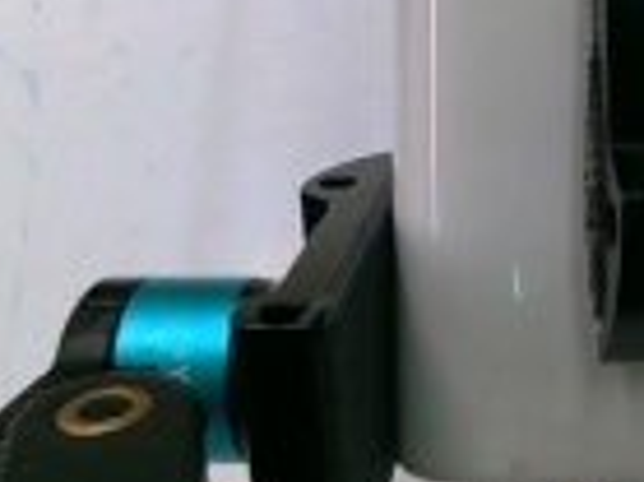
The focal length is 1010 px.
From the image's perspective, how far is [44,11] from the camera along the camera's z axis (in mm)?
331

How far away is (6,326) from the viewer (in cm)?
30.4

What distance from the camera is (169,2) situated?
1.037ft

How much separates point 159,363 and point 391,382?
0.065ft

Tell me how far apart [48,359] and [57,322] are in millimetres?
10

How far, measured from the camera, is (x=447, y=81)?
0.086 m

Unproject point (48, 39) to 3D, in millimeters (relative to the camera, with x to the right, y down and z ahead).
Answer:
(-79, -61, 328)

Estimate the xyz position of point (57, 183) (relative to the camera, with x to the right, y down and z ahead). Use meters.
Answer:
(-0.072, -0.017, 0.312)

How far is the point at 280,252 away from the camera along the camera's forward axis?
0.920 ft

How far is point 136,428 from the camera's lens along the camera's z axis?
7.3 centimetres

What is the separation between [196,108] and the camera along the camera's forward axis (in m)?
0.302

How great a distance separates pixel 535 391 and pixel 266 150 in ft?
0.684

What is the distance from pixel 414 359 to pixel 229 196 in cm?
20.4

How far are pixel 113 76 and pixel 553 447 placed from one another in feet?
0.817

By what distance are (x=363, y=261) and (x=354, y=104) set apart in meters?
0.206

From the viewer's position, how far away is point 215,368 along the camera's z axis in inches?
3.35

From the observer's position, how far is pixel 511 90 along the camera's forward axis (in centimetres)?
8.4

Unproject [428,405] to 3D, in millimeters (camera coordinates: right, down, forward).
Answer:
(10, 15, 91)
